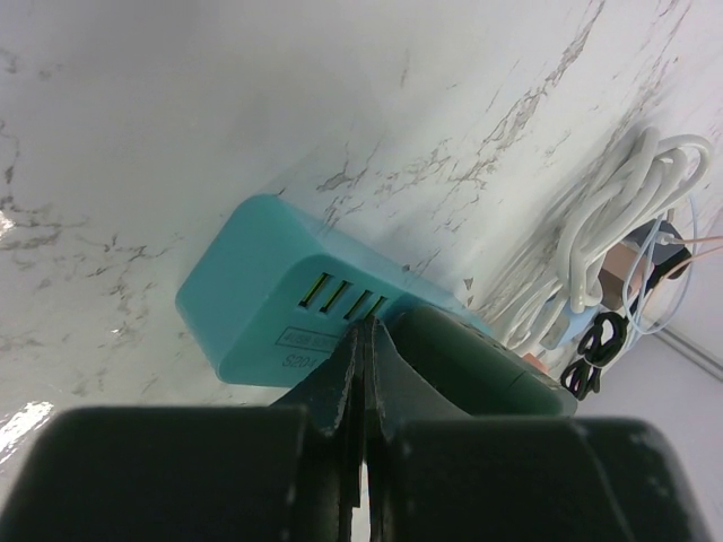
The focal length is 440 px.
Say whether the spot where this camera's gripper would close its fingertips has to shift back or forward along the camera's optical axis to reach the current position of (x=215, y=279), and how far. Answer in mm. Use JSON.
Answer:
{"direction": "back", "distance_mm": 21}

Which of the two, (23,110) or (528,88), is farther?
(528,88)

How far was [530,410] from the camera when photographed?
5.26 inches

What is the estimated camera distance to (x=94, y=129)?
0.10m

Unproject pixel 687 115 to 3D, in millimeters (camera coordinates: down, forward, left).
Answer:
(-111, 309, -225)

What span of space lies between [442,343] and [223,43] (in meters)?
0.11

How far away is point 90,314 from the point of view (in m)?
0.12

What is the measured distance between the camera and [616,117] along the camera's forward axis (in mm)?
244

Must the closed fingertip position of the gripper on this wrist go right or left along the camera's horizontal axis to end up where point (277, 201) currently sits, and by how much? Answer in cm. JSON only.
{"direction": "left", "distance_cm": 2.6}

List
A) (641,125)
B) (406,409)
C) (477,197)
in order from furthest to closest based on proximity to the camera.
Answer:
(641,125), (477,197), (406,409)

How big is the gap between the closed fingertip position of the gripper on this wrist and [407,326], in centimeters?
2.1

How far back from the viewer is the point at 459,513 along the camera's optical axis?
1.16 inches

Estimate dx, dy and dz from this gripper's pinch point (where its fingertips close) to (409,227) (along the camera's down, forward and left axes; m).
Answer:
(-0.038, 0.039, -0.019)

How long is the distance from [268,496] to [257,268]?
0.311 feet

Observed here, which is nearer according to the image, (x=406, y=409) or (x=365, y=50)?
(x=406, y=409)

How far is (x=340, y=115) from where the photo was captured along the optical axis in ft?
0.43

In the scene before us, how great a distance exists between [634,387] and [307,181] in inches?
39.74

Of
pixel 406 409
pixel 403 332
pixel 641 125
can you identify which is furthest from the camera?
pixel 641 125

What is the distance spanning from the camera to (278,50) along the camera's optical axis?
0.11m

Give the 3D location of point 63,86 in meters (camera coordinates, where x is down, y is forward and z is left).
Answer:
(-0.037, 0.088, 0.061)

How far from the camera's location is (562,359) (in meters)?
0.54

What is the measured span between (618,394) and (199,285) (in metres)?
1.02

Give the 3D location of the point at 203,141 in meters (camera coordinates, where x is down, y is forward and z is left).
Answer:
(-0.033, 0.112, 0.042)

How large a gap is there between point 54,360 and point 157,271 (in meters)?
0.04

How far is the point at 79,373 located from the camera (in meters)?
0.13

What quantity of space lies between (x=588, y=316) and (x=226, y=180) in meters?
0.33

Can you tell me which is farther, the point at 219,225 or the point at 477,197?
the point at 477,197
